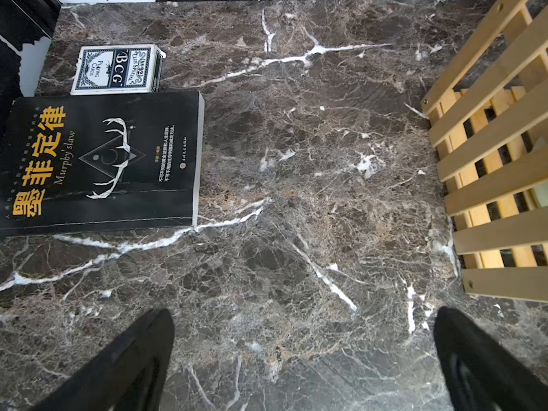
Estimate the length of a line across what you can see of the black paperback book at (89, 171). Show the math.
Actual size ≈ 14.8 cm
Opposite edges: (86, 95), (93, 231)
Size in the image = √((93 - 86)² + (231 - 95)²) = 136 px
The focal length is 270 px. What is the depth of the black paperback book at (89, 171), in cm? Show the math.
Distance = focal length · actual size / size in the image = 270 · 14.8 / 136 = 29.4 cm
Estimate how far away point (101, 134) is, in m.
0.301
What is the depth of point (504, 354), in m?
0.072
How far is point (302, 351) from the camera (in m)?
0.252
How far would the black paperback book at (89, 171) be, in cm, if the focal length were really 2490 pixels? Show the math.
Distance = focal length · actual size / size in the image = 2490 · 14.8 / 136 = 271.0 cm
